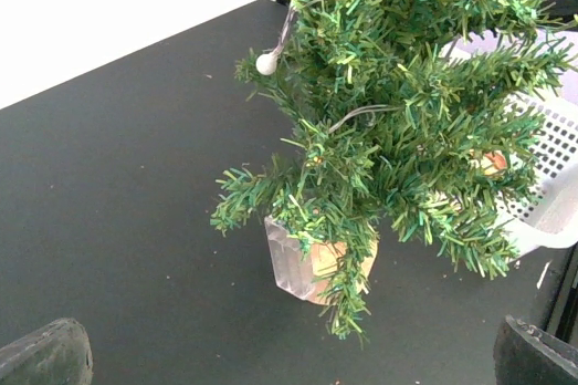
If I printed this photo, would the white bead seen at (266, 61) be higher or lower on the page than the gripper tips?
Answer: Higher
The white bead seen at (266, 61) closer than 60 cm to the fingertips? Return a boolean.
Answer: True
